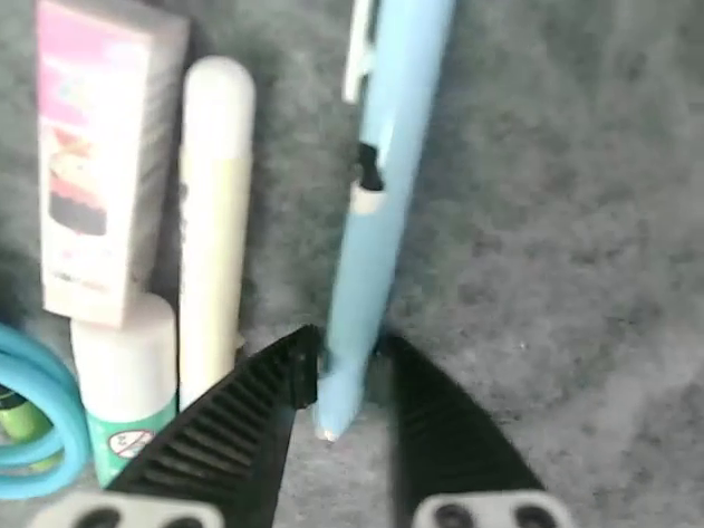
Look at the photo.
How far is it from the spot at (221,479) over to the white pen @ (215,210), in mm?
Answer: Around 47mm.
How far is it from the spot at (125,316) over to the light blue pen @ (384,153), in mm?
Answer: Around 62mm.
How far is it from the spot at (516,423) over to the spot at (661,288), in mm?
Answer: Around 49mm.
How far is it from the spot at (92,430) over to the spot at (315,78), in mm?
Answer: Around 95mm.
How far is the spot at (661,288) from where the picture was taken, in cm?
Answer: Around 10.5cm.
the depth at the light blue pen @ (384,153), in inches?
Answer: Around 3.6in.
